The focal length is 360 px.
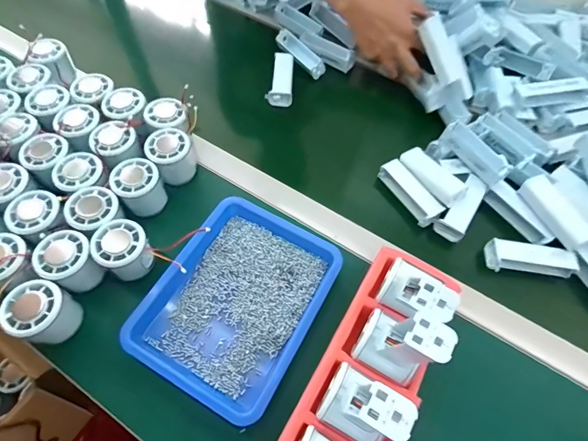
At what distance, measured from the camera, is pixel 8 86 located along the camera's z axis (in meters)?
0.508

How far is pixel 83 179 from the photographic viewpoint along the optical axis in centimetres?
43.7

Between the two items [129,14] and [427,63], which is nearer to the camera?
[427,63]

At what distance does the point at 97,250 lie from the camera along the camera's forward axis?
392 mm

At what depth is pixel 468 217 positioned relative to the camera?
48.1 cm

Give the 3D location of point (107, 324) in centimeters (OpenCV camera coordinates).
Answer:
(-22.0, 12.3, 42.4)

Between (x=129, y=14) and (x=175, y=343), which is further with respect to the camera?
(x=129, y=14)

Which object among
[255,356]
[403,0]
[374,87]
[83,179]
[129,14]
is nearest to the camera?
[255,356]

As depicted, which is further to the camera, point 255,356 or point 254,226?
point 254,226

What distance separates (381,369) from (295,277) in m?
0.144

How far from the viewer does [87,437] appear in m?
0.595

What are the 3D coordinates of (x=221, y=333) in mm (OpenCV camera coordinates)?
(-82, 128, 407)

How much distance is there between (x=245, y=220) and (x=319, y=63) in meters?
0.316

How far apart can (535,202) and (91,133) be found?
0.595m

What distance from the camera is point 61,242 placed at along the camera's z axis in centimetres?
39.5

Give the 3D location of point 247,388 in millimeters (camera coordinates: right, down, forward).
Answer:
(-50, 178, 381)

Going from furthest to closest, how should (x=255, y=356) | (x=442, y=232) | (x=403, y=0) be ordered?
(x=403, y=0) → (x=442, y=232) → (x=255, y=356)

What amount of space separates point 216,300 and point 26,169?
0.285 m

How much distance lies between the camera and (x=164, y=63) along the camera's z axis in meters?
1.144

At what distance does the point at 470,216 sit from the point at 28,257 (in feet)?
1.755

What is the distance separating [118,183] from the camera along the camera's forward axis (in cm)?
44.0

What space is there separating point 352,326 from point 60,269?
1.040 feet

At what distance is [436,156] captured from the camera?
534 millimetres
